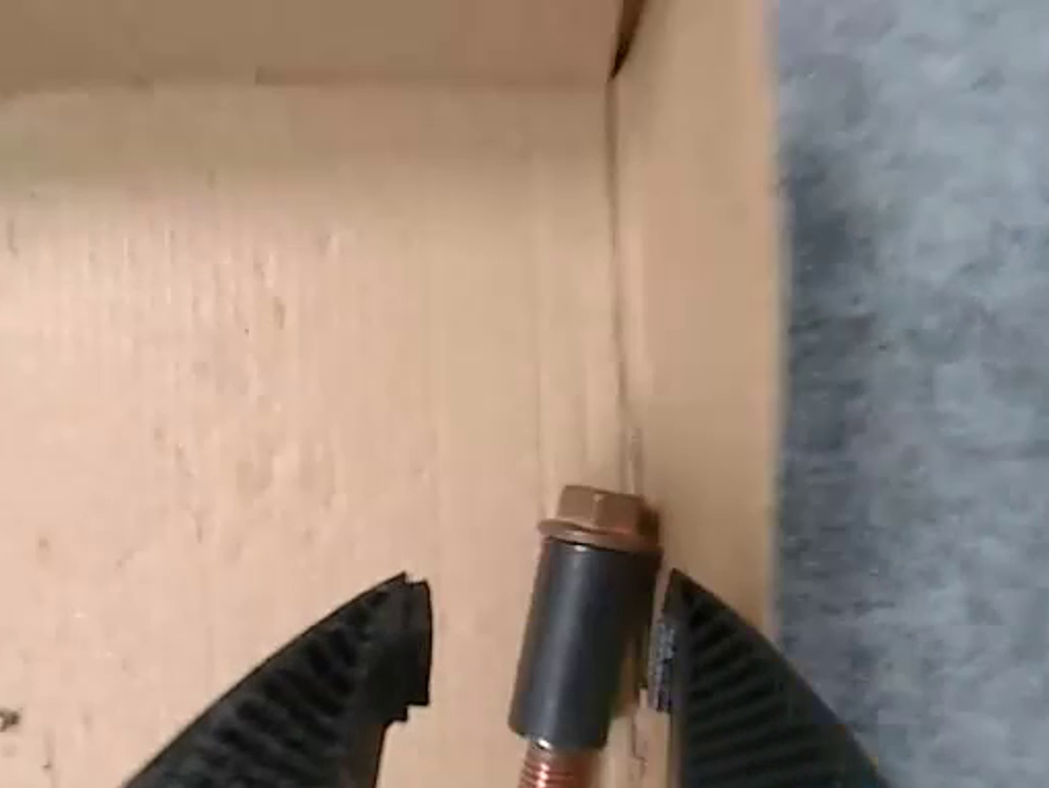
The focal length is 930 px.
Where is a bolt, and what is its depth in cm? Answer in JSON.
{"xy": [591, 595], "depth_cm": 16.3}
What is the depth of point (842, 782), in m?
0.10
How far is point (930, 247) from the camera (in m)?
0.17
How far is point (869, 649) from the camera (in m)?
0.17
